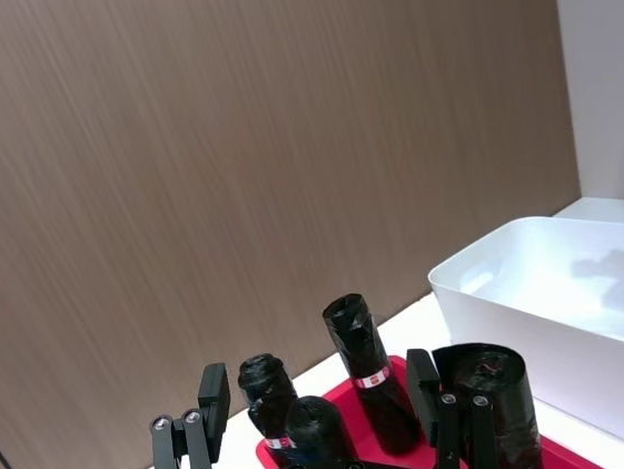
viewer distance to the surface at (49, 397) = 47 cm
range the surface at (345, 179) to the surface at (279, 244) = 13 cm
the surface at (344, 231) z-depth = 62 cm
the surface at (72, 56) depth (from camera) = 44 cm
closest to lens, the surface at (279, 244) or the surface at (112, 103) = the surface at (112, 103)
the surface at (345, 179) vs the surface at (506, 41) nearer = the surface at (345, 179)
